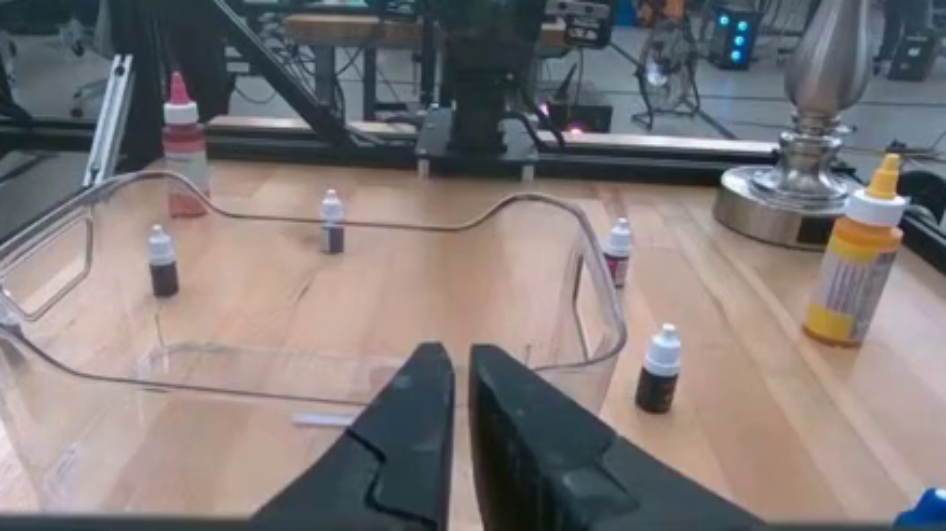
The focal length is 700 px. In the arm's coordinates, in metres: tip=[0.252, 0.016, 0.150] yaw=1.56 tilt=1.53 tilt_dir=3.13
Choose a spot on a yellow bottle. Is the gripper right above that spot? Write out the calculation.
Yellow bottle: at (865, 244)
Where the gripper would land: below the picture
Error right in the picture ≈ 0.272 m
Error up in the picture ≈ 0.291 m
Picture right, in the arm's axes = (cos(yaw), sin(yaw)) = (cos(1.56), sin(1.56)) = (0.011, 1.000)
Picture up, in the arm's axes = (-sin(yaw), cos(yaw)) = (-1.000, 0.011)
Move = error right × picture right + error up × picture up = 0.272 × (0.011, 1.000) + 0.291 × (-1.000, 0.011) = (-0.288, 0.275) m
Target = tip + move = (0.252, 0.016) + (-0.288, 0.275) = (-0.036, 0.291) m
Length of the move = √((-0.288)² + 0.275²) = 0.398 m
Lined up (within 0.02 m)? 0.398 ≥ 0.02, so no
